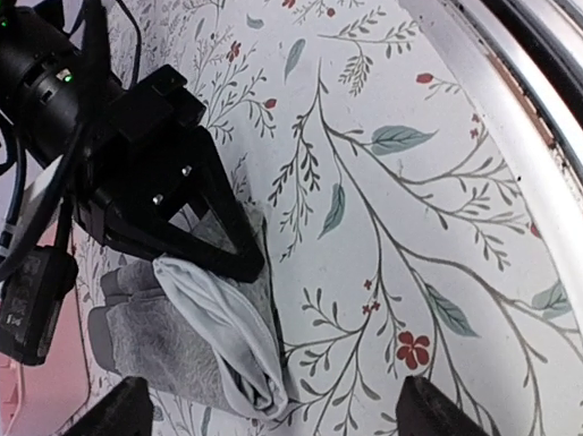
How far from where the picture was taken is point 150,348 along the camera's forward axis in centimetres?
24.9

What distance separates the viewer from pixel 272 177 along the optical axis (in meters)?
0.224

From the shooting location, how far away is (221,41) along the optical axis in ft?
0.972

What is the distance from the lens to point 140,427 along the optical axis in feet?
0.267

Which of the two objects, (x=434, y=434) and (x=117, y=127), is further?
(x=117, y=127)

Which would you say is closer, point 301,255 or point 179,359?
point 301,255

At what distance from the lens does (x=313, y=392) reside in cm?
17.6

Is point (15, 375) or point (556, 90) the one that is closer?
point (556, 90)

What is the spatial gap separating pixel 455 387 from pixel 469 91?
0.123 metres

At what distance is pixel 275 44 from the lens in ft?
0.806

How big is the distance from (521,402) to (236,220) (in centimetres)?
15.3

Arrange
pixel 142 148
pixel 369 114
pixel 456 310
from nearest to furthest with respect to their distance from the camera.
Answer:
pixel 456 310 < pixel 142 148 < pixel 369 114

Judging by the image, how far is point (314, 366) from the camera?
0.179 m

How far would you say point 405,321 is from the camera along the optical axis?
0.153 m

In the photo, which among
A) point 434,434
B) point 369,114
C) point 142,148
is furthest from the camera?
point 369,114

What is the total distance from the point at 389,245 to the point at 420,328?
0.128 ft

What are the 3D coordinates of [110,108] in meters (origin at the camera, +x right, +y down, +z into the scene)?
(-0.077, -0.047, 0.148)

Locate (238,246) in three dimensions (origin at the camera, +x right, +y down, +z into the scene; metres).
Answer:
(-0.027, 0.014, 0.194)

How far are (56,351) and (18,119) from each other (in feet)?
0.974

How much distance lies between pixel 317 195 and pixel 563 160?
119 mm

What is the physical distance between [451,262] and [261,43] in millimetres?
200

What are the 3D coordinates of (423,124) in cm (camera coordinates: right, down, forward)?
(5.9, -4.2, 16.3)

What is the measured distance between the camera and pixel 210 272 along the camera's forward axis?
184 mm
